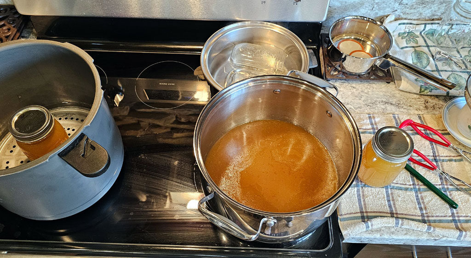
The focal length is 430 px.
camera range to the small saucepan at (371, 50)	96.9 centimeters
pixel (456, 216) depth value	76.8 centimeters
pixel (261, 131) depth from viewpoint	85.5 centimeters
